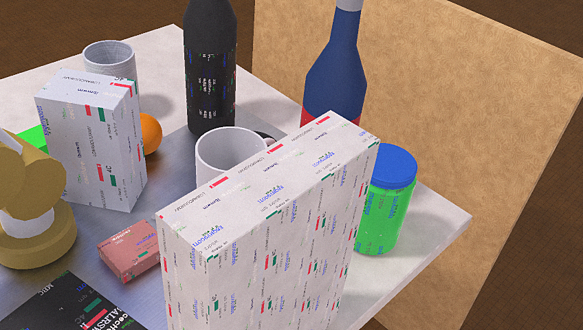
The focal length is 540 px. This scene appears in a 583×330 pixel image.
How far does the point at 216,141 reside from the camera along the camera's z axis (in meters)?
0.712

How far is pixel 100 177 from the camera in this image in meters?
0.682

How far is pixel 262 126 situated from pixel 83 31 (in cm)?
196.1

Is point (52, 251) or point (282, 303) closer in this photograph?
point (282, 303)

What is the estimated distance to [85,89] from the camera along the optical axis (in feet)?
2.074

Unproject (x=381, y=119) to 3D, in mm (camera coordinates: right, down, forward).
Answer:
(192, -98, 1151)

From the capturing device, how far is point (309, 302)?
52.3 cm

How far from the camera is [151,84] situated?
0.951m

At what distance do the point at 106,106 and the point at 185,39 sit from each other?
192mm

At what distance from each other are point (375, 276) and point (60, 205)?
403mm

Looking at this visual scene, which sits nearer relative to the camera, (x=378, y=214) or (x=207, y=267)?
(x=207, y=267)

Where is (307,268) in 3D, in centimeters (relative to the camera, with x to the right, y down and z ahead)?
(1.4, 9.1, 47.3)

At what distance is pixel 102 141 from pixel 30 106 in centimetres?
31.1

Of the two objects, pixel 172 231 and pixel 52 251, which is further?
pixel 52 251

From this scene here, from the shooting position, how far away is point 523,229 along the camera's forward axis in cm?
179.6

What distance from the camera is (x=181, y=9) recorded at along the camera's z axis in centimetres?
278.5

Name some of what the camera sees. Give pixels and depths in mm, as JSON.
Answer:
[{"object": "box", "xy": [95, 137], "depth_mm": 639}, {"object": "jar", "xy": [386, 200], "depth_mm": 627}]

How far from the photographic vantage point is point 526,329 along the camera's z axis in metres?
1.501
